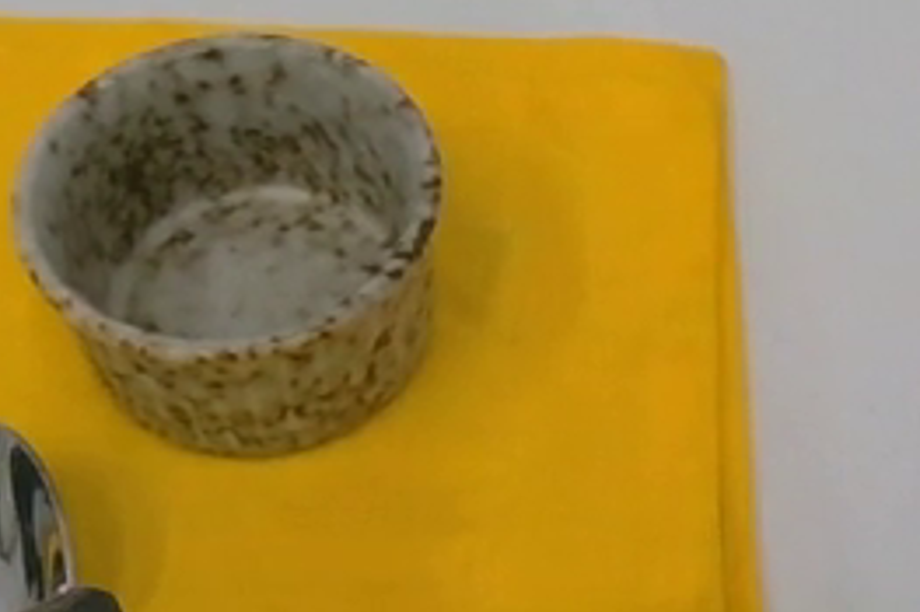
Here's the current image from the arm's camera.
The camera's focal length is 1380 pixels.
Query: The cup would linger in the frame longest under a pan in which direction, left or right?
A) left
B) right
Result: A
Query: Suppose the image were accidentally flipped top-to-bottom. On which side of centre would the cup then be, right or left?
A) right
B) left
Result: B
